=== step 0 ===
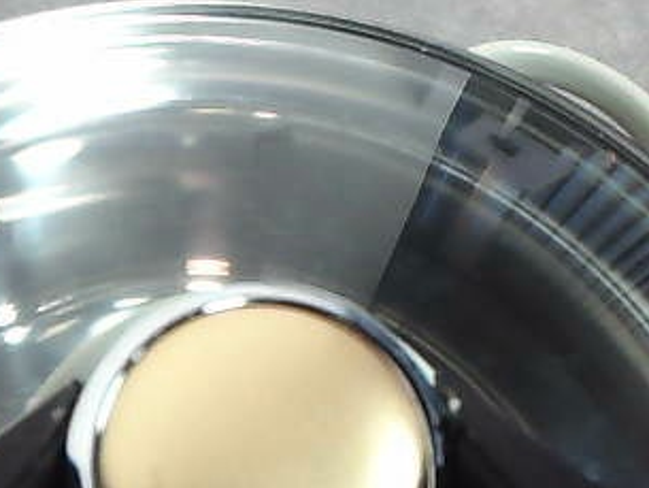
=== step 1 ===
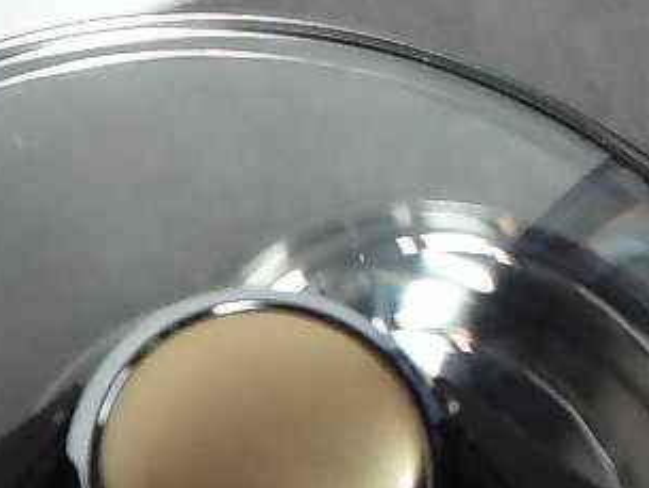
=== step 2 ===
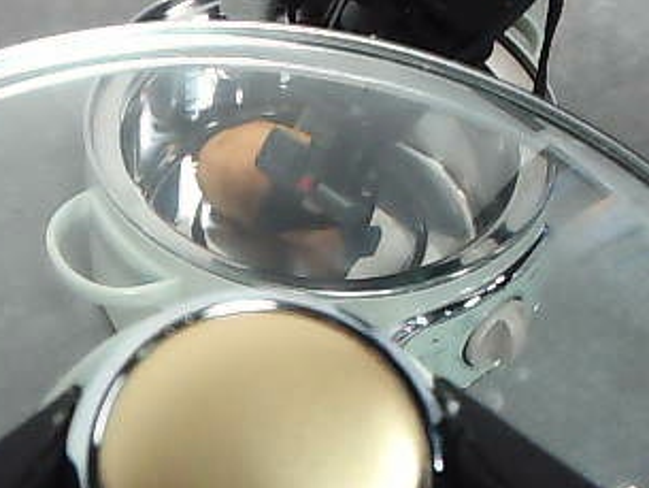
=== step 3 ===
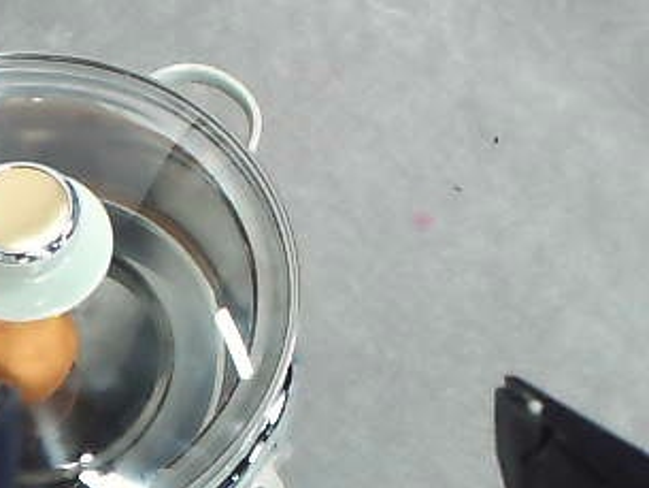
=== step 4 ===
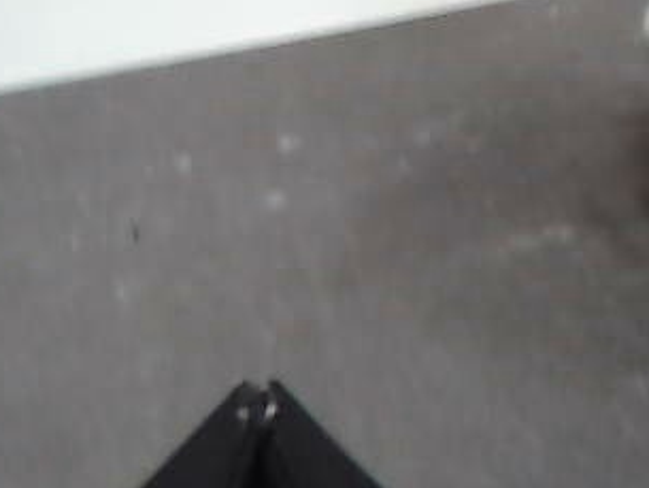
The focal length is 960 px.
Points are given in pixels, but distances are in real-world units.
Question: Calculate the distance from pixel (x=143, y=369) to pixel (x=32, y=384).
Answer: 4.8 centimetres

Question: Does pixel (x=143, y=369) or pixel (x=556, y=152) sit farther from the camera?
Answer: Pixel (x=556, y=152)

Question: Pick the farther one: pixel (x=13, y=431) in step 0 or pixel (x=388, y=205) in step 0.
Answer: Pixel (x=388, y=205) in step 0

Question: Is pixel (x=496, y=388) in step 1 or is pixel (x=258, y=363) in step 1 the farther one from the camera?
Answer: Pixel (x=496, y=388) in step 1

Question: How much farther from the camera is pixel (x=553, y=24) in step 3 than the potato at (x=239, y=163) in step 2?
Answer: 51.3 centimetres

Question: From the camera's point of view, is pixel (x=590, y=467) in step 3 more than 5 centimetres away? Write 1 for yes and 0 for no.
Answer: 1

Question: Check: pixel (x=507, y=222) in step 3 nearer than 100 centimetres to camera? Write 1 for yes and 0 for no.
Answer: 1

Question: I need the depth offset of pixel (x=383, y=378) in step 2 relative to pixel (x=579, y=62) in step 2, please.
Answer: -62.6 centimetres

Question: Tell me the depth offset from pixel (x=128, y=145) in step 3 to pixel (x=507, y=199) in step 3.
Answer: 16.4 centimetres

